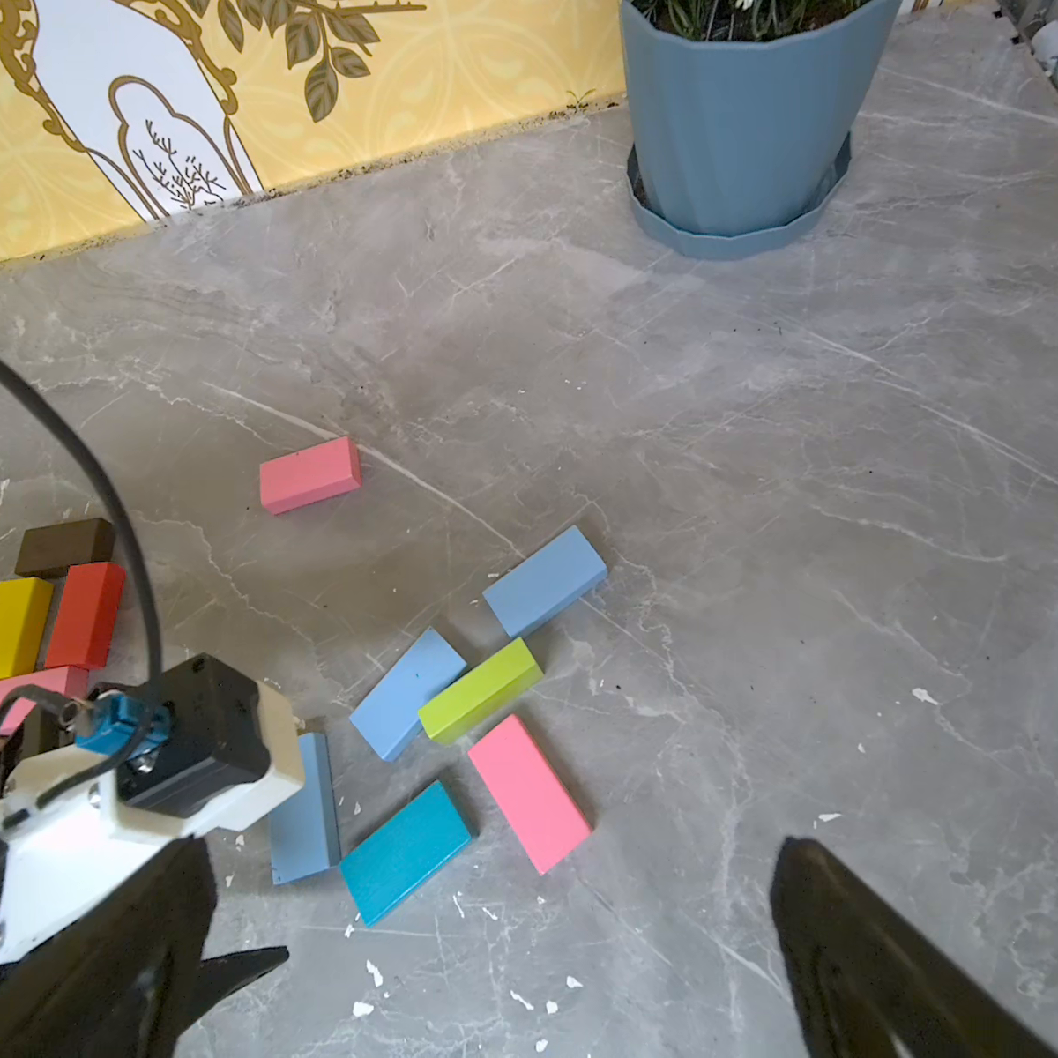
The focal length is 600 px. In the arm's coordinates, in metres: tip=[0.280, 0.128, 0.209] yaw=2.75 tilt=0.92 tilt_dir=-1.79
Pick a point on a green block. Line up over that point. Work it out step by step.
Green block: at (488, 689)
Going straight down, the gripper lands at: (578, 847)
Gap right in the picture ~ -0.035 m
Gap up in the picture ~ 0.062 m
Picture right, in the arm's axes = (cos(yaw), sin(yaw)) = (cos(2.75), sin(2.75)) = (-0.924, 0.382)
Picture up, in the arm's axes = (-sin(yaw), cos(yaw)) = (-0.382, -0.924)
Move = gap right * picture right + gap up * picture up = -0.035 * (-0.924, 0.382) + 0.062 * (-0.382, -0.924) = (0.009, -0.071) m
Goal = tip + move = (0.280, 0.128) + (0.009, -0.071) = (0.289, 0.057) m
Length of the move = sqrt(0.009**2 + (-0.071)**2) = 0.072 m
Lined up before moving (within 0.02 m)? 0.072 >= 0.02, so no
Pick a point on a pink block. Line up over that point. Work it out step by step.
Pink block: at (546, 821)
Going straight down, the gripper lands at: (578, 847)
Gap right in the picture ~ -0.013 m
Gap up in the picture ~ 0.010 m
Picture right, in the arm's axes = (cos(yaw), sin(yaw)) = (cos(2.75), sin(2.75)) = (-0.924, 0.382)
Picture up, in the arm's axes = (-sin(yaw), cos(yaw)) = (-0.382, -0.924)
Move = gap right * picture right + gap up * picture up = -0.013 * (-0.924, 0.382) + 0.010 * (-0.382, -0.924) = (0.008, -0.014) m
Goal = tip + move = (0.280, 0.128) + (0.008, -0.014) = (0.288, 0.114) m
Length of the move = sqrt(0.008**2 + (-0.014)**2) = 0.016 m
Lined up before moving (within 0.02 m)? 0.016 < 0.02, so yes
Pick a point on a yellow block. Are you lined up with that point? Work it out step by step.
Yellow block: at (5, 659)
Going straight down, the gripper lands at: (578, 847)
Gap right in the picture ~ -0.332 m
Gap up in the picture ~ 0.090 m
Picture right, in the arm's axes = (cos(yaw), sin(yaw)) = (cos(2.75), sin(2.75)) = (-0.924, 0.382)
Picture up, in the arm's axes = (-sin(yaw), cos(yaw)) = (-0.382, -0.924)
Move = gap right * picture right + gap up * picture up = -0.332 * (-0.924, 0.382) + 0.090 * (-0.382, -0.924) = (0.272, -0.210) m
Goal = tip + move = (0.280, 0.128) + (0.272, -0.210) = (0.552, -0.082) m
Length of the move = sqrt(0.272**2 + (-0.210)**2) = 0.344 m
Lined up (within 0.02 m)? 0.344 >= 0.02, so no
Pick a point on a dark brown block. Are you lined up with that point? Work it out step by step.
Dark brown block: at (64, 545)
Going straight down, the gripper lands at: (578, 847)
Gap right in the picture ~ -0.314 m
Gap up in the picture ~ 0.157 m
Picture right, in the arm's axes = (cos(yaw), sin(yaw)) = (cos(2.75), sin(2.75)) = (-0.924, 0.382)
Picture up, in the arm's axes = (-sin(yaw), cos(yaw)) = (-0.382, -0.924)
Move = gap right * picture right + gap up * picture up = -0.314 * (-0.924, 0.382) + 0.157 * (-0.382, -0.924) = (0.230, -0.265) m
Goal = tip + move = (0.280, 0.128) + (0.230, -0.265) = (0.510, -0.137) m
Length of the move = sqrt(0.230**2 + (-0.265)**2) = 0.351 m
Lined up (within 0.02 m)? 0.351 >= 0.02, so no
